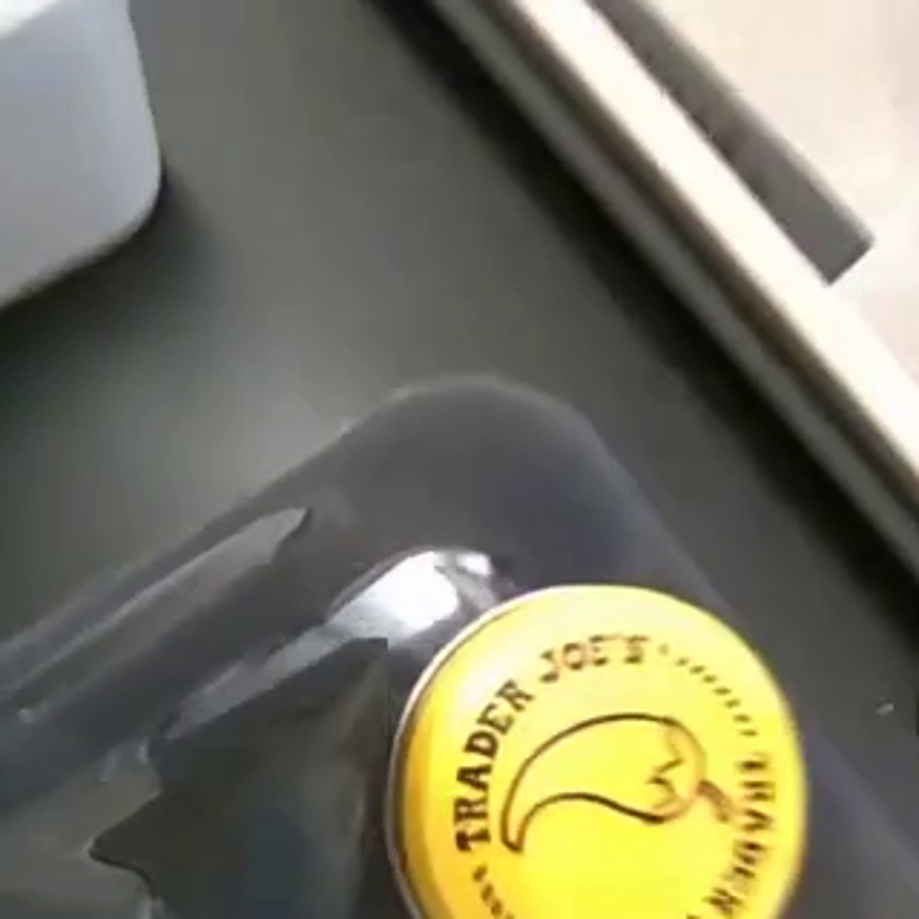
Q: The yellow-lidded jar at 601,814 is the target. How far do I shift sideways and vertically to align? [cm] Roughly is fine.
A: Left: 1 cm, down: 0 cm
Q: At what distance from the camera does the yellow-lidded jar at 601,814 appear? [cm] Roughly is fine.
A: 9 cm
